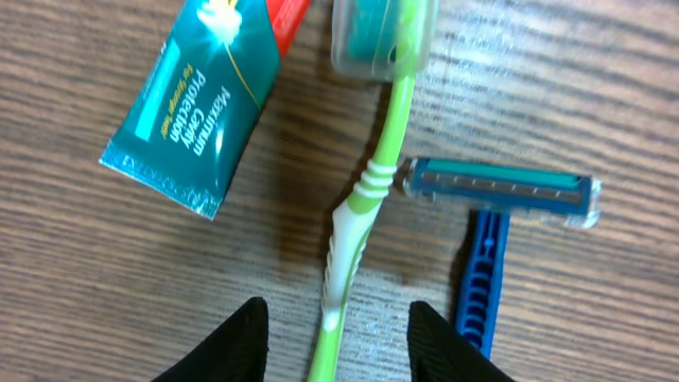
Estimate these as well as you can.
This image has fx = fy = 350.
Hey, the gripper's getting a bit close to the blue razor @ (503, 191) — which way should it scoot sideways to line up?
right
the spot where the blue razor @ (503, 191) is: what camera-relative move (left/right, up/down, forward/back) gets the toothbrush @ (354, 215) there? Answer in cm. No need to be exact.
right: 4 / up: 1 / back: 1
